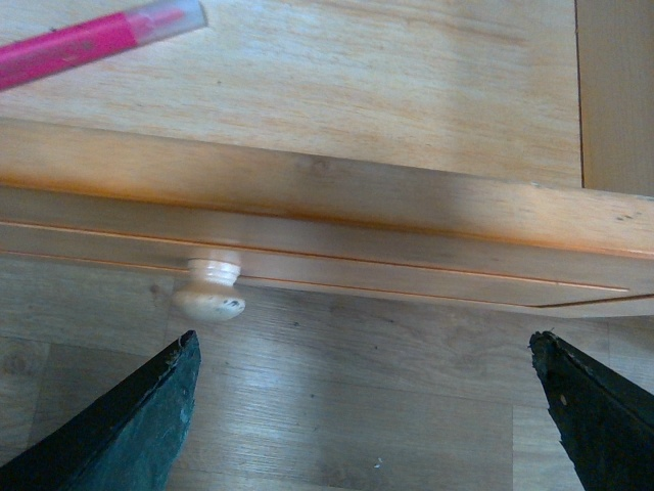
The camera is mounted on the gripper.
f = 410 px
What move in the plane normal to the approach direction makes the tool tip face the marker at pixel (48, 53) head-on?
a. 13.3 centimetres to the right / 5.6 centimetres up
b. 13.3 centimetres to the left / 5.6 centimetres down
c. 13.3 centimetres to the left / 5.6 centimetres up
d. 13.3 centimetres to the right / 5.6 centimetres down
c. 13.3 centimetres to the left / 5.6 centimetres up
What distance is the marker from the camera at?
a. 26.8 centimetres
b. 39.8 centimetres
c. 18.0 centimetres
c. 18.0 centimetres
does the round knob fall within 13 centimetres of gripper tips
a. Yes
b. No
a. Yes
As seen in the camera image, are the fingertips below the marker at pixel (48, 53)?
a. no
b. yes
b. yes
